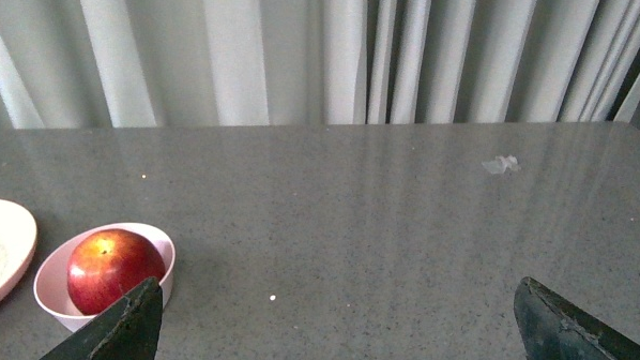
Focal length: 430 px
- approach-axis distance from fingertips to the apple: 19.5 cm.
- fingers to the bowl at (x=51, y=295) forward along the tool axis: 20.8 cm.
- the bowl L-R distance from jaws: 23.6 cm to the left.
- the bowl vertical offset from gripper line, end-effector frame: 20.1 cm down.
